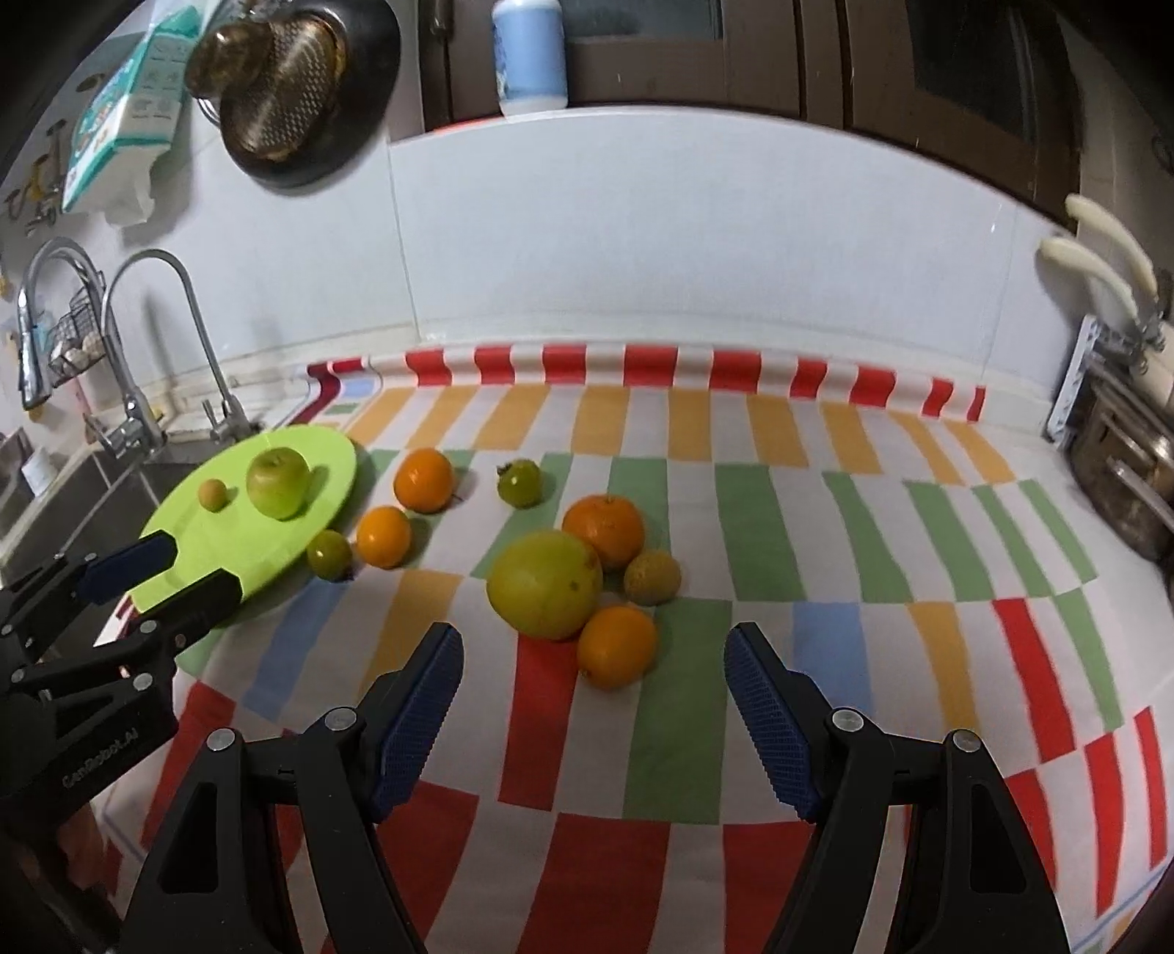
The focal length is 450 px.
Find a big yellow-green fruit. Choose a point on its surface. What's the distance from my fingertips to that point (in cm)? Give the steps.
Where the fingertips would meet: pixel (596, 629), depth ≈ 12.9 cm
Big yellow-green fruit: pixel (544, 584), depth ≈ 17.6 cm
Forward = object depth - fingertip depth = 17.6 - 12.9 = 4.7 cm
Right of the fingertips ≈ -2.0 cm
Down from the fingertips ≈ -0.5 cm
Straight-line distance = sqrt(forward^2 + right^2 + down^2) = sqrt(4.7^2 + (-2.0)^2 + (-0.5)^2) = 5.1 cm
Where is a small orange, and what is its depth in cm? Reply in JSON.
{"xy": [425, 481], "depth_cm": 25.5}
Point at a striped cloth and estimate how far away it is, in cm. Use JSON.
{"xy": [886, 544], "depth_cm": 23.3}
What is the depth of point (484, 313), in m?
0.385
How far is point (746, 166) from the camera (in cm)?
26.7
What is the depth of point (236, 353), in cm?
43.3
